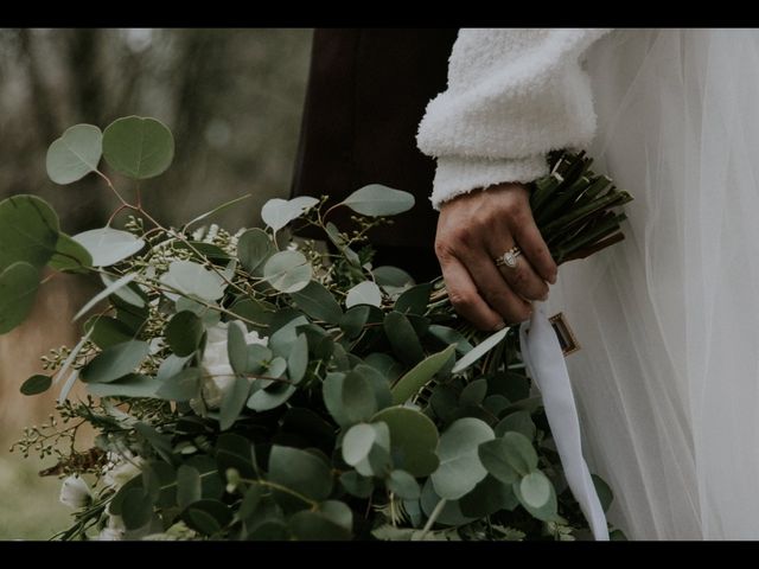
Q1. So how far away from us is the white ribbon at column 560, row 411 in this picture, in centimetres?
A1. 95.8 cm from the camera.

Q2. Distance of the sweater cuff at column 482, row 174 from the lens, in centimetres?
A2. Somewhere near 97.1 cm.

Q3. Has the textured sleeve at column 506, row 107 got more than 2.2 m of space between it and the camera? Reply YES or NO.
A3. NO

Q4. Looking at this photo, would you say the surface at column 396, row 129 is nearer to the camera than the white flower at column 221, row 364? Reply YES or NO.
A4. NO

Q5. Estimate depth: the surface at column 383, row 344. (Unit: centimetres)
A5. Approximately 97.9 cm.

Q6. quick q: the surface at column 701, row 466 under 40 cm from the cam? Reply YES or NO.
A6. NO

